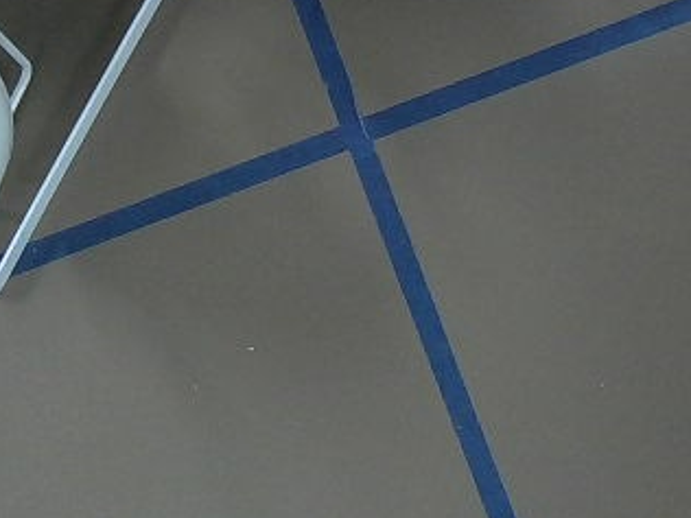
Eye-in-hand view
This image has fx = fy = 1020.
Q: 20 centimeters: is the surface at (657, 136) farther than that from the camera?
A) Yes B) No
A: A
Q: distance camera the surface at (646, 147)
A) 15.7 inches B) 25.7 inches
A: A
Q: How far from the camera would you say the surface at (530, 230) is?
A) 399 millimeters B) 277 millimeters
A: A
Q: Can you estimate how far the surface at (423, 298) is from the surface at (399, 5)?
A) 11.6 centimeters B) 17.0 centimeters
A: A
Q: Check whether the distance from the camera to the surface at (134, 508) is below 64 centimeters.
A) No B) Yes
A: B
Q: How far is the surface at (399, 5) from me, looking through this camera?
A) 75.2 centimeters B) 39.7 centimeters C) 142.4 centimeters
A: B
